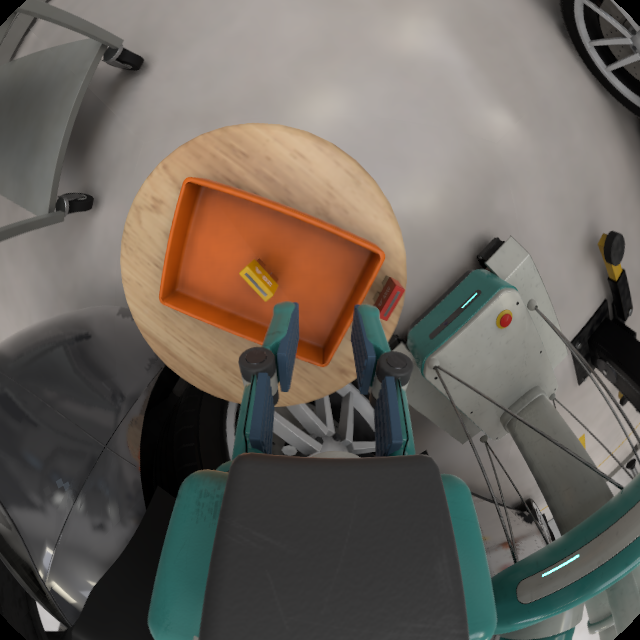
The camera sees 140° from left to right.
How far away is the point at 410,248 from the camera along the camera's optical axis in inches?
25.15

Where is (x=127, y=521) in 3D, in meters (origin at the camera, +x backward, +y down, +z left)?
(-0.155, 0.202, 0.193)

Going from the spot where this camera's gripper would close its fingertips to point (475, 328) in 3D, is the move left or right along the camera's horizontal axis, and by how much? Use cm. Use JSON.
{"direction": "right", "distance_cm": 33.1}

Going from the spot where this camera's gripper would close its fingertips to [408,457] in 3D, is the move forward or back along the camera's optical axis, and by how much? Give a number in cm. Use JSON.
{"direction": "back", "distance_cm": 10.2}

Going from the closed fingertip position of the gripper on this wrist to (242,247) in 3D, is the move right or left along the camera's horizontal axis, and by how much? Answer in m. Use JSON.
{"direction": "left", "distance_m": 0.067}

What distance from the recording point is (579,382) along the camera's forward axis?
850mm

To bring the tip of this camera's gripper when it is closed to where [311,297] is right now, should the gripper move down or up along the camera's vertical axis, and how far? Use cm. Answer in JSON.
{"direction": "up", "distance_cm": 2.8}

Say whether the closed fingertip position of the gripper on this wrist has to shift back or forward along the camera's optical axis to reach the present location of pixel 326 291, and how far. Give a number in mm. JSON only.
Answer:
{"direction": "forward", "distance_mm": 83}

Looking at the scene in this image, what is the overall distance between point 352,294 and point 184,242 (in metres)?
0.152

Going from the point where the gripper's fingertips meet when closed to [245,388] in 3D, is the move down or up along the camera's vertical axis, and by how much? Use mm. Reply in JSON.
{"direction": "down", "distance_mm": 18}

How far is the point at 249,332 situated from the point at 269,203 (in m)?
0.107

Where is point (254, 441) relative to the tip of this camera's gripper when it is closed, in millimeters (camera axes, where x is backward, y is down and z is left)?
(64, 28, 23)

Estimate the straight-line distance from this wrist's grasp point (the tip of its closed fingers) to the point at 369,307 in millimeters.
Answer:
28

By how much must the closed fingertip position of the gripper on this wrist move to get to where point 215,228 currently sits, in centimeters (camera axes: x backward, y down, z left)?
(-5.9, -8.4, 8.9)

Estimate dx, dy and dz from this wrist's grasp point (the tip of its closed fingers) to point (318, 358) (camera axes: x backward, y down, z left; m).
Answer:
(-0.090, 0.025, 0.004)

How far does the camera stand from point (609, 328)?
25.37 inches

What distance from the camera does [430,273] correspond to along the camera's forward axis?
2.188 ft

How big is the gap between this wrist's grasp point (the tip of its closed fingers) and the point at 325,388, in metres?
0.149

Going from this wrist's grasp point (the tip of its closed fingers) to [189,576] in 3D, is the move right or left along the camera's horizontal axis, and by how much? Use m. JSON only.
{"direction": "left", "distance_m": 0.027}

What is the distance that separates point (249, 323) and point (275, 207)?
0.106m
